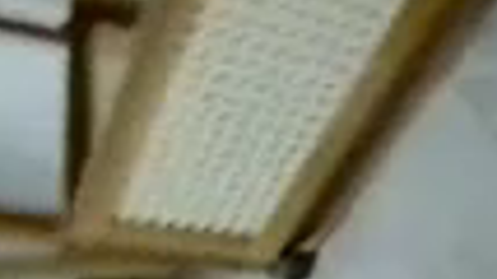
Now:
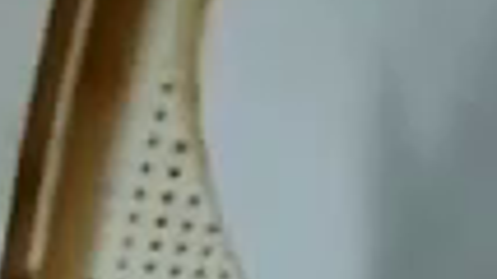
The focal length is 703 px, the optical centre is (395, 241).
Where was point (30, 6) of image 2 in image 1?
out of view
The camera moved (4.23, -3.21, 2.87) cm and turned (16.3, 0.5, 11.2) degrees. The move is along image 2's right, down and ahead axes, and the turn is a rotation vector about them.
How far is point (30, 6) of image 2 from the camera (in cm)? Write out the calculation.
In image 1: out of view, so can't triangulate
Depth ~ 52.1 cm
